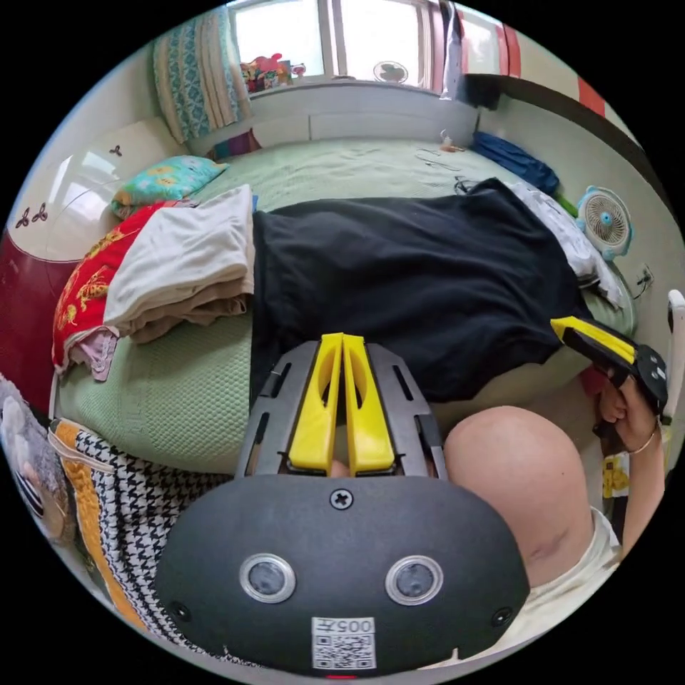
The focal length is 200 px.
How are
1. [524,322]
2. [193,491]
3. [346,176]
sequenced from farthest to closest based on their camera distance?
1. [346,176]
2. [193,491]
3. [524,322]

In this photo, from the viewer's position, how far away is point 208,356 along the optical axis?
0.827 feet

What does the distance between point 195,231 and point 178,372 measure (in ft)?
0.85

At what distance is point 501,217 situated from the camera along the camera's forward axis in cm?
30.5

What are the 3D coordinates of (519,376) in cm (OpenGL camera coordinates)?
(26.1, -4.6, -23.0)

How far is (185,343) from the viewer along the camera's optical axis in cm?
26.1

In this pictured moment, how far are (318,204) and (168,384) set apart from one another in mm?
420

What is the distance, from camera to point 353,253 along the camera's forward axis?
0.932ft

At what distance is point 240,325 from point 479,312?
350 millimetres

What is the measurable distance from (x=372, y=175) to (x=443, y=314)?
53.7cm

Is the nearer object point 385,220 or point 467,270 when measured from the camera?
point 467,270

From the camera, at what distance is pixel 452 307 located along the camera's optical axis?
10.08 inches

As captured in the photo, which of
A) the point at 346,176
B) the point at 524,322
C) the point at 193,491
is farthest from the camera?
the point at 346,176

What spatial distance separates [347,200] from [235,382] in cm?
40.7

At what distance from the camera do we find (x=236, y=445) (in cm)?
21.6

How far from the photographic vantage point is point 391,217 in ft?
1.13

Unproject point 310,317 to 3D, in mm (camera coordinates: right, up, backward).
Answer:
(-44, 35, -244)

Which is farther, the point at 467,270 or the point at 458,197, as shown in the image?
the point at 458,197

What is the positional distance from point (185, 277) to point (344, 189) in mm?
438

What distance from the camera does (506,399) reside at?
9.39 inches

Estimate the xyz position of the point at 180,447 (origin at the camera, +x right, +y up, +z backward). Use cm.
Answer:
(-24.1, -14.9, -20.9)

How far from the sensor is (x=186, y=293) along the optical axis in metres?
0.22

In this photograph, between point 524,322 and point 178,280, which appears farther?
point 524,322
